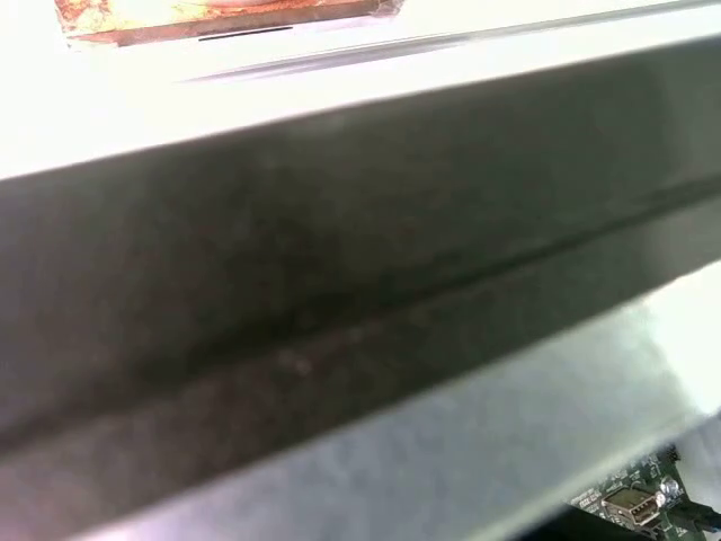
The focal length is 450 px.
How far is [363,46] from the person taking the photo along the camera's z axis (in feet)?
0.722

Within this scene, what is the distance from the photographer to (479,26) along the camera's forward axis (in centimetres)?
23.9

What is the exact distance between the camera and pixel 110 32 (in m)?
0.182

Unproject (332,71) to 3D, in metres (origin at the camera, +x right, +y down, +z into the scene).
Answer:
(-0.012, -0.098, 0.214)

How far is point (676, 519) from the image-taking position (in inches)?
7.40

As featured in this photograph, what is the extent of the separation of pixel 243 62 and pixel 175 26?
0.102 feet

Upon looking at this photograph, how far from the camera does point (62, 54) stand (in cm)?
18.1

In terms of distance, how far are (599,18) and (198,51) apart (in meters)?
0.228

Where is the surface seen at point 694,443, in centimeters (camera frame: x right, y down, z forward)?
(16.6, 8.3, 21.8)

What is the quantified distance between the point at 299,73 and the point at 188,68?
0.161 ft

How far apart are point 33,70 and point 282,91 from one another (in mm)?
99

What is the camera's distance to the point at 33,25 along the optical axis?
18.0 centimetres

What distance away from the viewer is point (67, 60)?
0.595ft

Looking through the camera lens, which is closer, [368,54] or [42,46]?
[42,46]

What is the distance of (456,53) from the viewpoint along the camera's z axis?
233 mm

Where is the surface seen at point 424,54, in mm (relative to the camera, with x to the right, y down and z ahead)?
(34, -113, 228)

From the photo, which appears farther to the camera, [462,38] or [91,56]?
[462,38]

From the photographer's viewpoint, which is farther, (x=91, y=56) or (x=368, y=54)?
(x=368, y=54)

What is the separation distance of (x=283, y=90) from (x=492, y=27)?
0.123 m

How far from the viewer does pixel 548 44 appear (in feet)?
0.810

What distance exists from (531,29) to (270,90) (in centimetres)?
15.2
